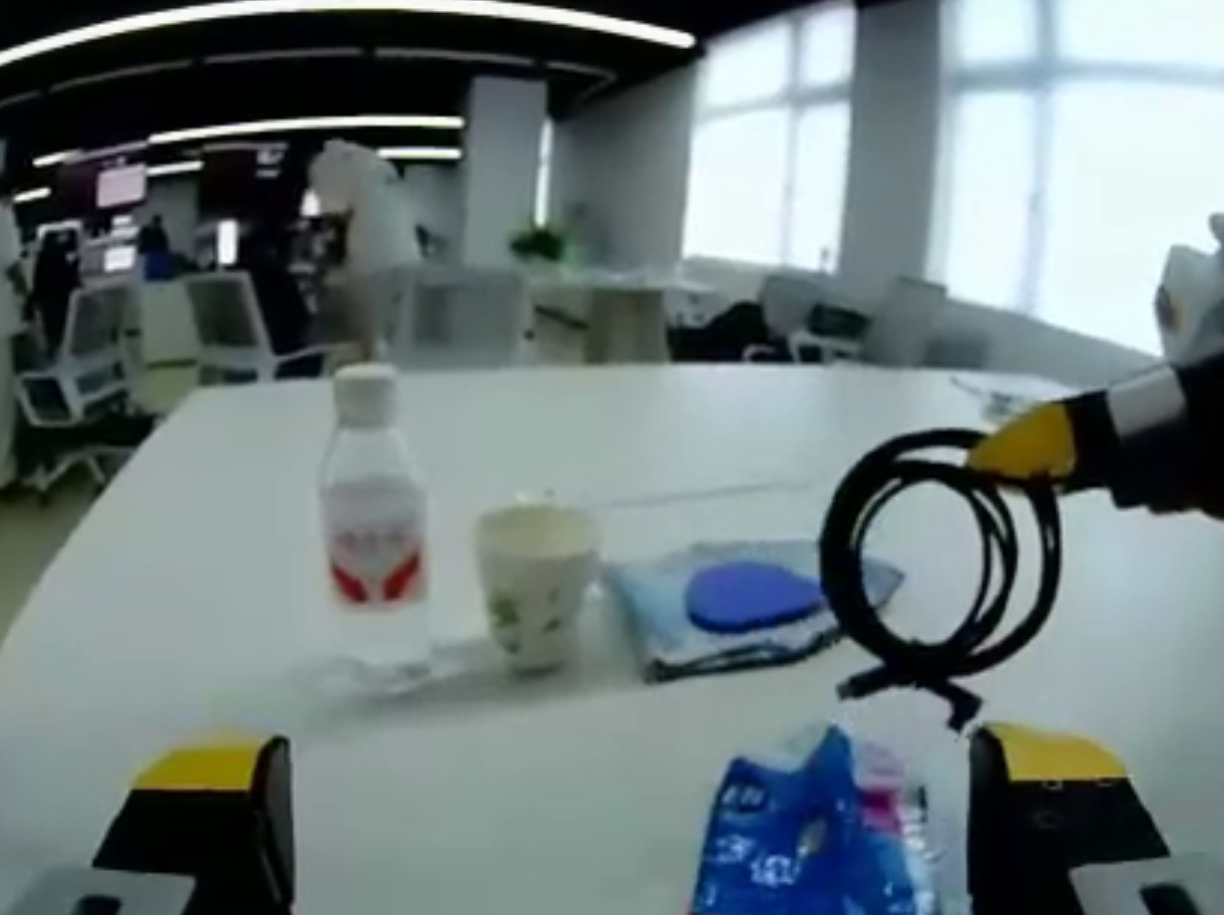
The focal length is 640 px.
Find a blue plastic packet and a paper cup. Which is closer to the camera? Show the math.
Blue plastic packet: pixel (818, 907), depth ≈ 19.6 cm
Paper cup: pixel (537, 548), depth ≈ 35.4 cm
Depths: 19.6 < 35.4
Closer: blue plastic packet
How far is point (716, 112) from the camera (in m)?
4.067
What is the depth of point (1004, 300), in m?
2.336
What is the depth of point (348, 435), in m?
0.283
